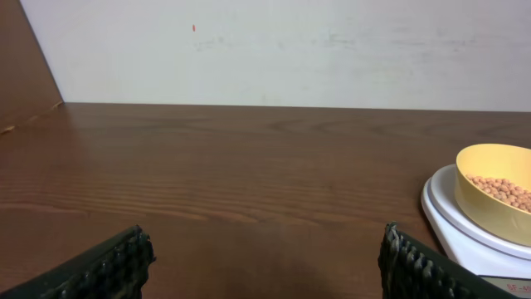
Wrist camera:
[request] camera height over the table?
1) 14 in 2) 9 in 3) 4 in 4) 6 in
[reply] 2
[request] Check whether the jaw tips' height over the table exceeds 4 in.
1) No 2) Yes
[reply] 2
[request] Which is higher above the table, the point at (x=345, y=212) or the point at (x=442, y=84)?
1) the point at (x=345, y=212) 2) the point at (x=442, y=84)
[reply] 2
